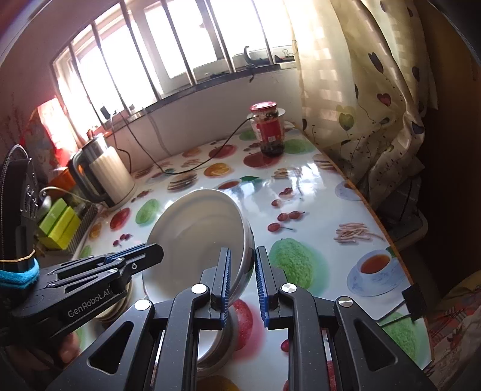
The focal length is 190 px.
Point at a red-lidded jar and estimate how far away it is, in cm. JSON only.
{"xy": [268, 129], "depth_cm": 41.5}
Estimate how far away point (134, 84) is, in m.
0.493
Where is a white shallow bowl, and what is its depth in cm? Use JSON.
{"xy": [204, 222], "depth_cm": 15.5}
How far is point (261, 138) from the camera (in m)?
0.443
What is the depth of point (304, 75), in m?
0.430
